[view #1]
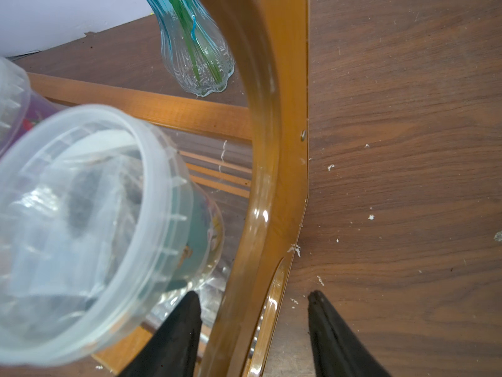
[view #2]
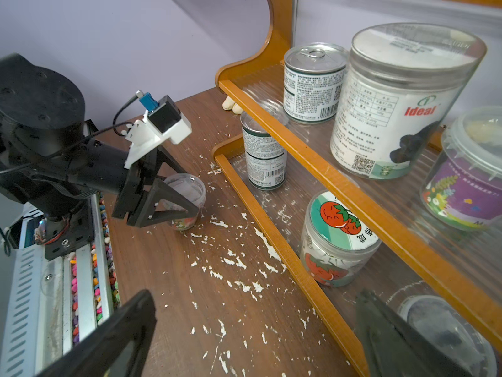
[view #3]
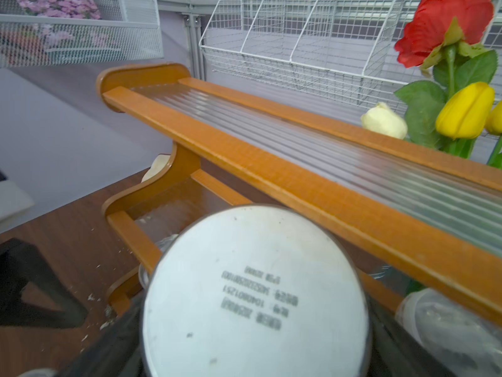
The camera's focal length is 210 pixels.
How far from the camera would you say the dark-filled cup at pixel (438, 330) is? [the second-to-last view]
The camera is separated from the dark-filled cup at pixel (438, 330) by 19.0 cm.
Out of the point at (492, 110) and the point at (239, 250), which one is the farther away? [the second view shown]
Seen from the camera, of the point at (492, 110) and the point at (239, 250) the further one is the point at (239, 250).
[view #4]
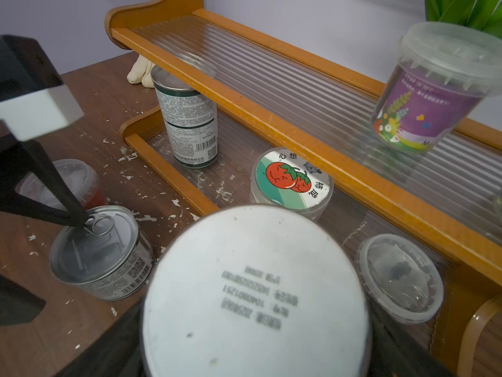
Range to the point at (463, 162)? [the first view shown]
Seen from the camera, the point at (463, 162) lies at a depth of 23.6 cm.
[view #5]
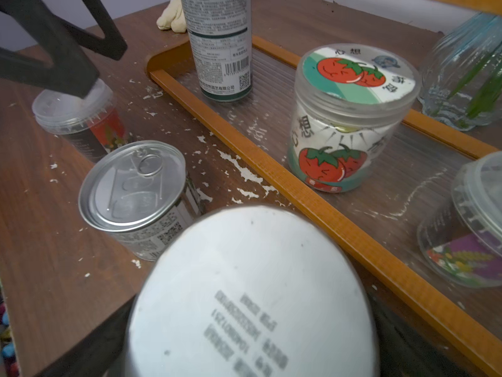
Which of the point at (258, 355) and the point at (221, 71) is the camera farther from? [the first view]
Given the point at (258, 355) and the point at (221, 71), the farther one from the lens is the point at (221, 71).
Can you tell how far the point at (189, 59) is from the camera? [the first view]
The camera sees the point at (189, 59) at a depth of 29.2 cm.
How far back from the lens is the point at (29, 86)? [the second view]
From the lens, the point at (29, 86) is about 17.8 cm away.
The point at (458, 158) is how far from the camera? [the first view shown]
The distance between the camera and the point at (458, 158) comes out to 23.8 cm.
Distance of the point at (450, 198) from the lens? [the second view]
Judging by eye, the point at (450, 198) is 15.8 cm from the camera.
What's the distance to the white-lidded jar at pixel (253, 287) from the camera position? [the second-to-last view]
The z-distance from the camera to the white-lidded jar at pixel (253, 287) is 7.0 cm.
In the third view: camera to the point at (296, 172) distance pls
The point at (296, 172) sits 11.1 cm from the camera.
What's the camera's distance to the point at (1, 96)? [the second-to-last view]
Judging by eye, the point at (1, 96) is 10.6 cm from the camera.
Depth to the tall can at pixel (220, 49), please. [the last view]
The tall can at pixel (220, 49) is at a depth of 22.1 cm.
